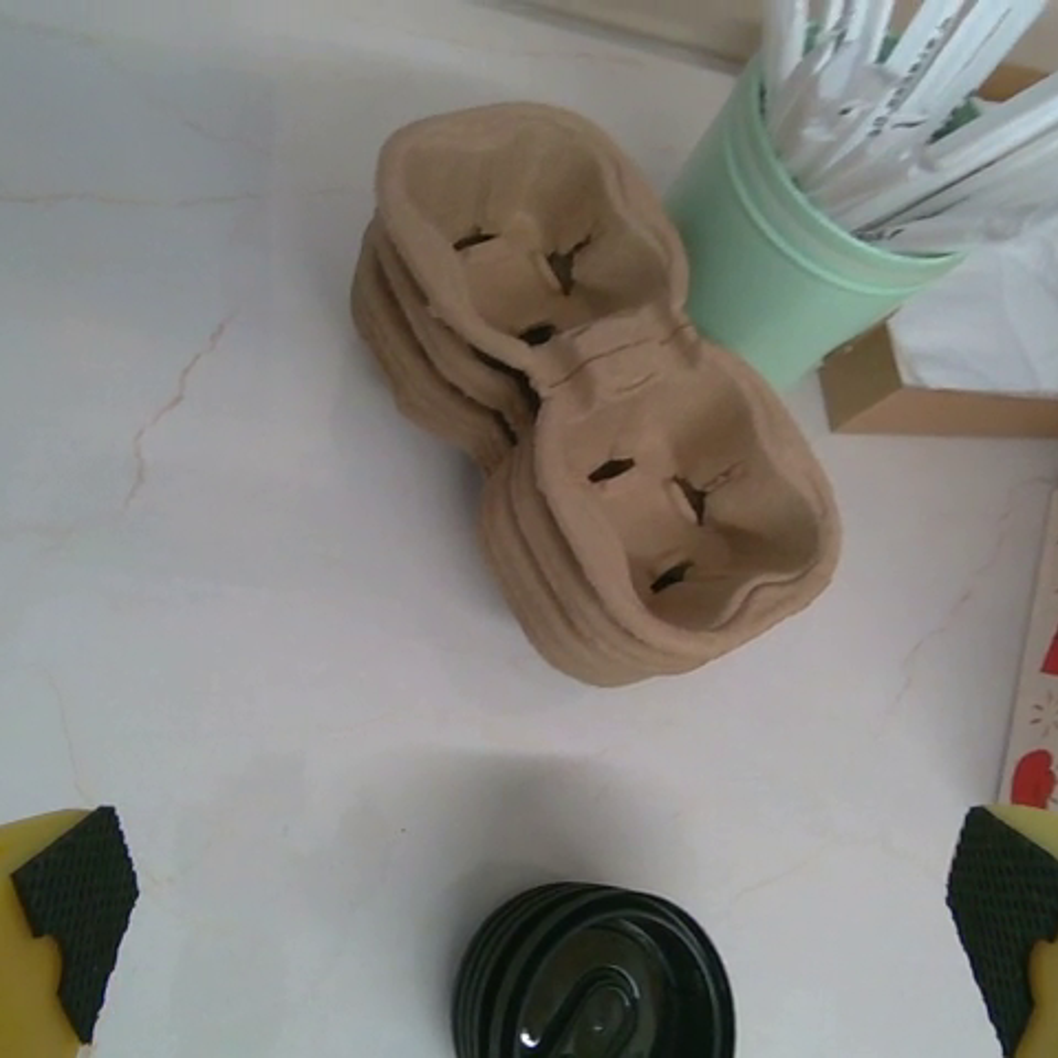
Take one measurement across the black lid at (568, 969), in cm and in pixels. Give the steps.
Real span ≈ 9.4 cm
Edge pixels: (459, 969), (724, 969)
Span in pixels = 724 - 459 = 265 px
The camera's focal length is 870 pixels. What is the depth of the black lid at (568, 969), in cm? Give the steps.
Distance from the camera = focal length · real span / span in pixels = 870 · 9.4 / 265 = 30.9 cm
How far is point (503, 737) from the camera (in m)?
0.367
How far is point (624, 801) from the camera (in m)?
0.374
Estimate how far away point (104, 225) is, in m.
0.382
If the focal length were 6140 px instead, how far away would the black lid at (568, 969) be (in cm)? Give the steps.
Distance from the camera = focal length · real span / span in pixels = 6140 · 9.4 / 265 = 217.8 cm
